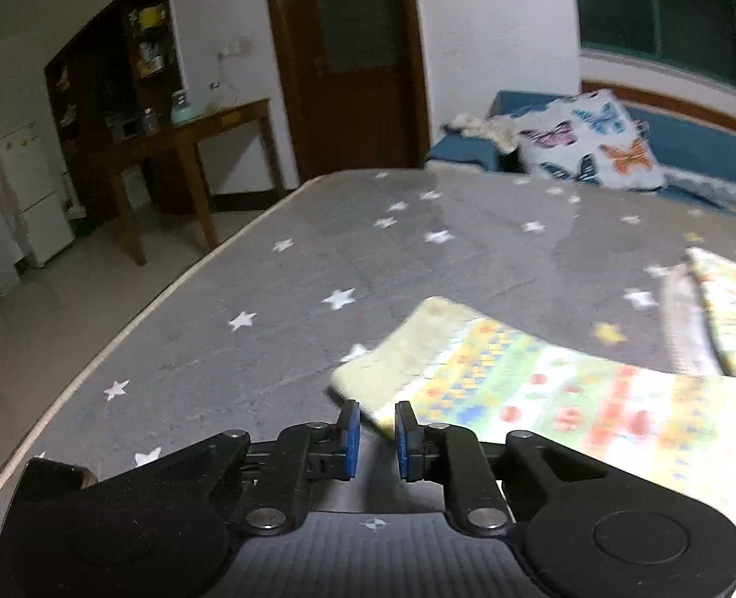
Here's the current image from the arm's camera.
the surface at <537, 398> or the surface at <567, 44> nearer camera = surface at <537, 398>
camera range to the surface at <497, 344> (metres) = 0.21
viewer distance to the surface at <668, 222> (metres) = 0.34
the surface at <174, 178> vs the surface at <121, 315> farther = surface at <174, 178>
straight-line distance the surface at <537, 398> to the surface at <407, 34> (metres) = 1.95
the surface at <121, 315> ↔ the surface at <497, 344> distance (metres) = 1.96
